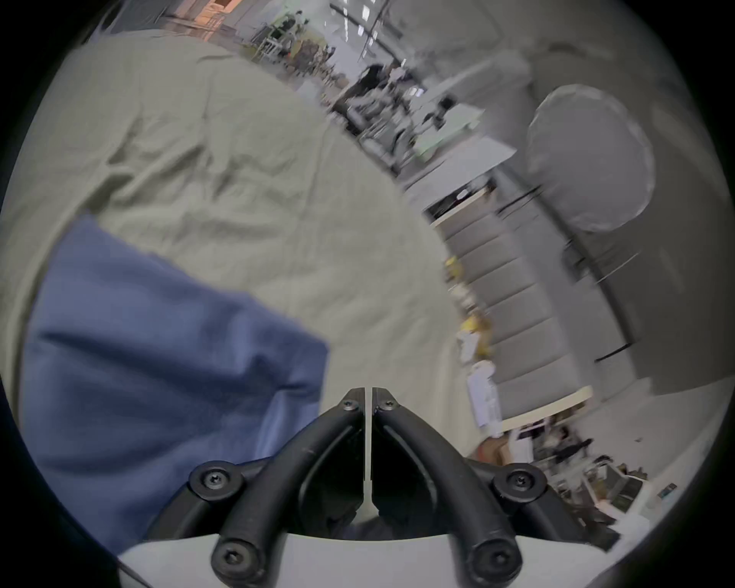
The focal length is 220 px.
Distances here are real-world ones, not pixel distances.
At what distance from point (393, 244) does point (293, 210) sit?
0.300 meters

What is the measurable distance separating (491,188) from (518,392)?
434.2 cm

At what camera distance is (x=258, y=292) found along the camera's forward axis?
179 millimetres

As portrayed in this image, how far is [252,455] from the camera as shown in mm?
113

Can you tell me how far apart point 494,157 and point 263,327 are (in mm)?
3267

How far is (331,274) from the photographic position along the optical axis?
0.277m

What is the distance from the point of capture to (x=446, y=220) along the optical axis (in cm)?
121.5

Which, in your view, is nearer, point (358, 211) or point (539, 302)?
point (358, 211)

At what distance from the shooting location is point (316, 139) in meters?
0.447

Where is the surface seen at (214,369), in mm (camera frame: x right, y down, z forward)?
(-102, 49, 116)

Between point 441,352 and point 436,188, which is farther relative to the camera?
point 436,188

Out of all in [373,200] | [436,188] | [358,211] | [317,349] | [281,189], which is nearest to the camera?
[317,349]

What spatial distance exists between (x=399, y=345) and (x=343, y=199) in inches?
11.59

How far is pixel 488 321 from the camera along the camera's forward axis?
79.0 centimetres

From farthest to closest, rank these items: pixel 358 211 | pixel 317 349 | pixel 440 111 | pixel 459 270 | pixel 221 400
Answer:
pixel 440 111
pixel 459 270
pixel 358 211
pixel 317 349
pixel 221 400

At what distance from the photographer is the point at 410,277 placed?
519 millimetres

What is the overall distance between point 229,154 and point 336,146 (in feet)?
1.471

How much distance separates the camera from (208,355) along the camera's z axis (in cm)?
11.6

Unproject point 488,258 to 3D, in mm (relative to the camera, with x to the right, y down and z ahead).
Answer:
(585, -175, 946)

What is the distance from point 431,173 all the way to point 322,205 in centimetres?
348.8

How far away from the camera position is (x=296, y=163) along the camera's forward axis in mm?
322

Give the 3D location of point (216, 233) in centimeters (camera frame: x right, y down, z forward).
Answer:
(-13.6, -5.5, 16.1)

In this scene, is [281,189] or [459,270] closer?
[281,189]
